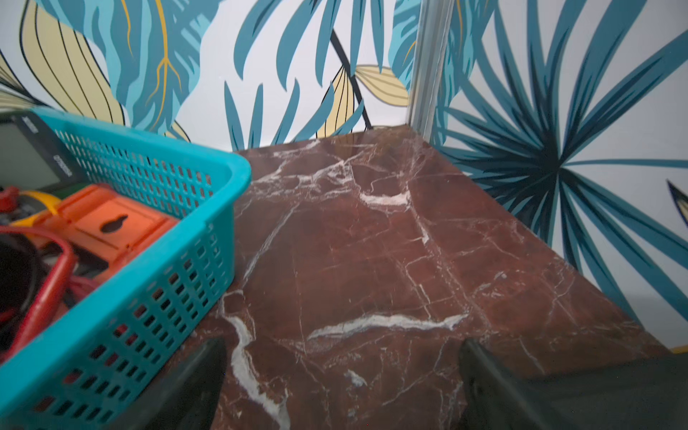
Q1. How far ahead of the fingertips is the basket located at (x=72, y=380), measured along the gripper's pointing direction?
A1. 7 millimetres

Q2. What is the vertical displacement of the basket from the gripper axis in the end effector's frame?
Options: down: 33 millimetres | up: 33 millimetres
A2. down: 33 millimetres

